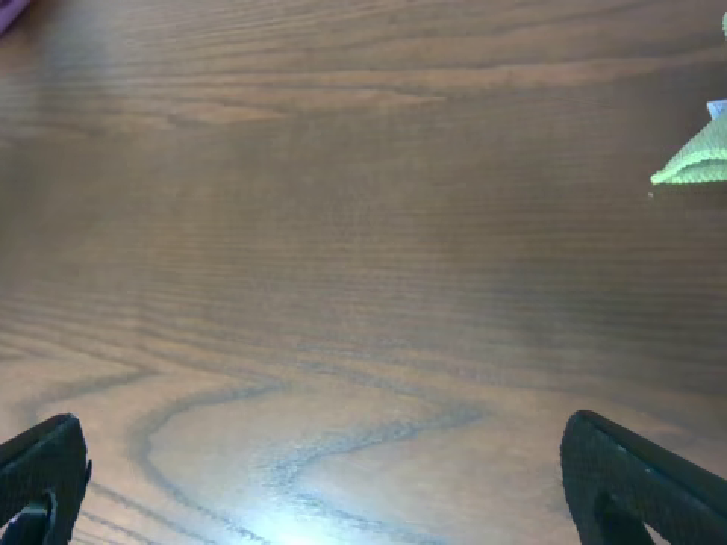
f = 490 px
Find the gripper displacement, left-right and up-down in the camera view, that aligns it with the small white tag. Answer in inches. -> Right: 7.7 inches, up: 1.8 inches.
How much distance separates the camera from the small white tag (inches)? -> 9.3 inches.
